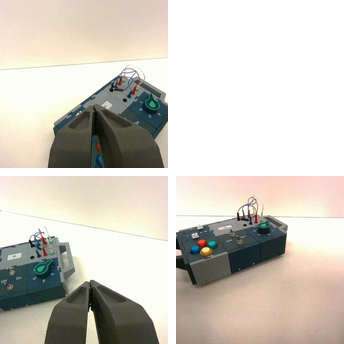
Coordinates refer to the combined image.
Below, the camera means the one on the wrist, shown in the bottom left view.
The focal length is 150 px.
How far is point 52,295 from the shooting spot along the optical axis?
18.09 inches

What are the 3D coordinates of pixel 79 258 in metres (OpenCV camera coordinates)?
(-0.016, -0.005, 0.589)

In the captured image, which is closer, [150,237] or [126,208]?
[126,208]

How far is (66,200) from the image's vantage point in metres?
0.64

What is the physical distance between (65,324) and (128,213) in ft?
1.86

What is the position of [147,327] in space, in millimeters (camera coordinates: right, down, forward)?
(30, 32, 71)

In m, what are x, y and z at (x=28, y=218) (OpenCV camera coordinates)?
(-0.298, -0.223, 0.796)

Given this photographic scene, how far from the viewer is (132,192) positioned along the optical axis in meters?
0.50

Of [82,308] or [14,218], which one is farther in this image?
[14,218]

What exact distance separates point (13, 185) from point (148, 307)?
76.2cm

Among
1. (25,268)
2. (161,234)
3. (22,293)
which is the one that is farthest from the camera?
(161,234)

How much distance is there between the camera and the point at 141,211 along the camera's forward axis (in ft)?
1.78

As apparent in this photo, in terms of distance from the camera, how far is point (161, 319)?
422 millimetres

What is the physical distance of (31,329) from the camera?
43.7 centimetres

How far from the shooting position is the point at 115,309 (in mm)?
81

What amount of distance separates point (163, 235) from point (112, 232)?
200 millimetres

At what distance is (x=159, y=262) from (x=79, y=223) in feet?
1.25

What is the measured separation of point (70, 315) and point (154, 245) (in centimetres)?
60.5

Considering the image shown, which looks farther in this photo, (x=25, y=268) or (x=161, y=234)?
(x=161, y=234)

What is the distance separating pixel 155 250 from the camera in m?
0.58

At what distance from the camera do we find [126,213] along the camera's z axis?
569 millimetres

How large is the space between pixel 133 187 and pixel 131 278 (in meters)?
0.30

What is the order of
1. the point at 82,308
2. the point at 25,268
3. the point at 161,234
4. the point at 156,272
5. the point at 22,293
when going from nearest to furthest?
1. the point at 82,308
2. the point at 22,293
3. the point at 25,268
4. the point at 156,272
5. the point at 161,234
